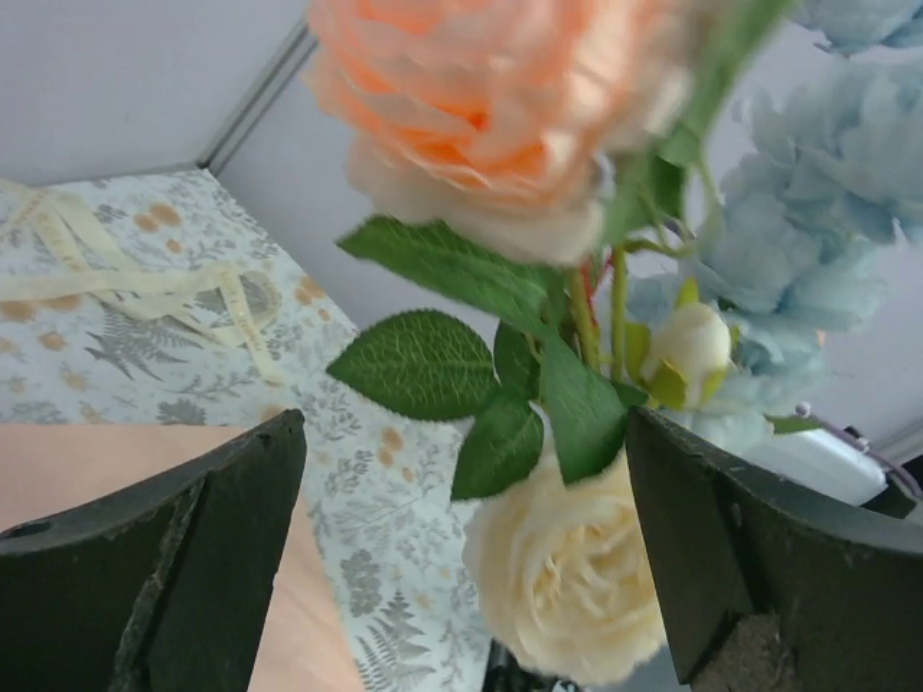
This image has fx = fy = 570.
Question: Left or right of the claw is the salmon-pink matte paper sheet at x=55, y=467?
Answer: I'd say left.

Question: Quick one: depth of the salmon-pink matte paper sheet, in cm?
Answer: I'd estimate 42.7 cm.

